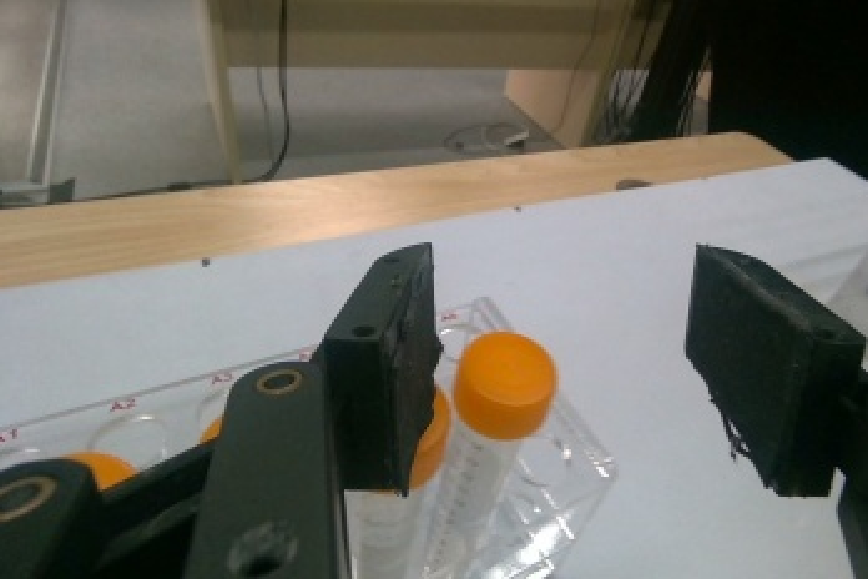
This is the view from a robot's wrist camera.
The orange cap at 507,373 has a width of 0.8 inches.
